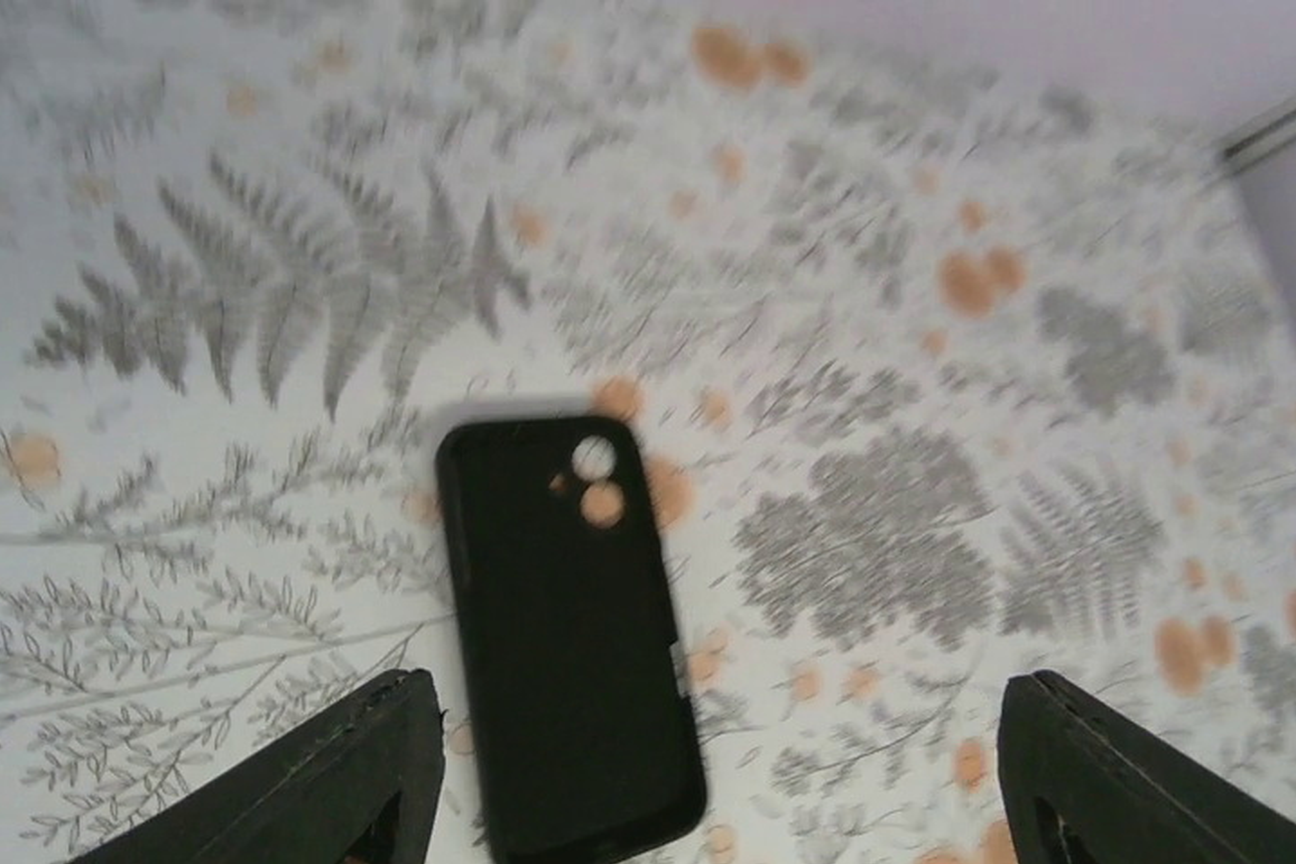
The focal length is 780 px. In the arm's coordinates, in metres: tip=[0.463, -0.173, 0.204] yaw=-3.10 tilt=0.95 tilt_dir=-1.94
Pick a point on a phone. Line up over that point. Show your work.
Phone: at (591, 771)
Spot straight below the gripper: (439, 745)
Error right in the picture: about 0.050 m
Error up in the picture: about -0.008 m
Picture right, in the arm's axes = (cos(yaw), sin(yaw)) = (cos(-3.10), sin(-3.10)) = (-0.999, -0.042)
Picture up, in the arm's axes = (-sin(yaw), cos(yaw)) = (0.042, -0.999)
Move = error right * picture right + error up * picture up = 0.050 * (-0.999, -0.042) + (-0.008) * (0.042, -0.999) = (-0.050, 0.006) m
New position = tip + move = (0.463, -0.173) + (-0.050, 0.006) = (0.413, -0.167) m
Distance to move = sqrt((-0.050)^2 + 0.006^2) = 0.050 m
Lined up already (within 0.02 m)? 0.050 >= 0.02, so no
